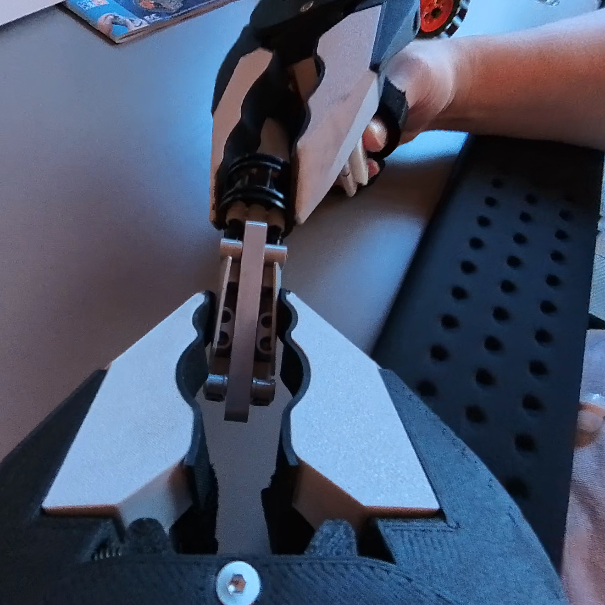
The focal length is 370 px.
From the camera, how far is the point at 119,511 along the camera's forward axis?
0.057 metres

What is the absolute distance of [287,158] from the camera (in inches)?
8.23

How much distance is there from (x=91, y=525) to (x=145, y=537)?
0.033ft

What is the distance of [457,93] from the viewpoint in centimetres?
27.1

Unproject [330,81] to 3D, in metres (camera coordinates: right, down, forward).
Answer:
(0.009, -0.087, 0.159)

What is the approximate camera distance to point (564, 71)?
0.279 metres

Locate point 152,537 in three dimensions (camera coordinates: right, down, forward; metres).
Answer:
(-0.024, 0.038, 0.053)

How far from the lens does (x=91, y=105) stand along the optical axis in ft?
0.844

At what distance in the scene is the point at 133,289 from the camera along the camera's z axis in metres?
0.192

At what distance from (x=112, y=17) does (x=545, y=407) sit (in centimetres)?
41.7

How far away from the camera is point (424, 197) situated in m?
0.289

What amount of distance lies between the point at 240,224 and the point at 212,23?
310mm

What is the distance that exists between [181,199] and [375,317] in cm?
14.1

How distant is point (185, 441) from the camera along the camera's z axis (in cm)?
7.0

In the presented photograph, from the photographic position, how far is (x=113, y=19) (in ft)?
1.013

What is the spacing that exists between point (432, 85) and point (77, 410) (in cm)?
25.1

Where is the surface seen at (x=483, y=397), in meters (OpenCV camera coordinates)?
(0.083, 0.047, 0.188)
